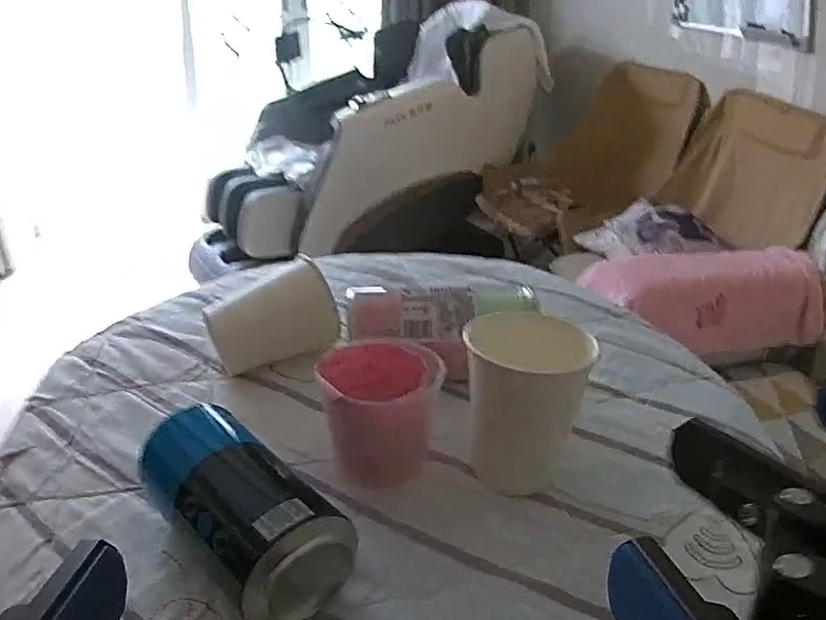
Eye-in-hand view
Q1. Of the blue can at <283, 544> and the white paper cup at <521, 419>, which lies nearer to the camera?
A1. blue can

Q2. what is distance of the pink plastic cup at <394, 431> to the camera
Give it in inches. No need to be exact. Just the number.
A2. 12

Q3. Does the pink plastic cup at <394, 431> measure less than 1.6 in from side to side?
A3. no

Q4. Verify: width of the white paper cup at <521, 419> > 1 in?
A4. yes

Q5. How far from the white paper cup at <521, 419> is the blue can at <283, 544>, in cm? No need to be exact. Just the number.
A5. 14

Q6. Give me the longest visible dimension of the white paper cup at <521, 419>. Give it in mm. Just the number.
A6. 104

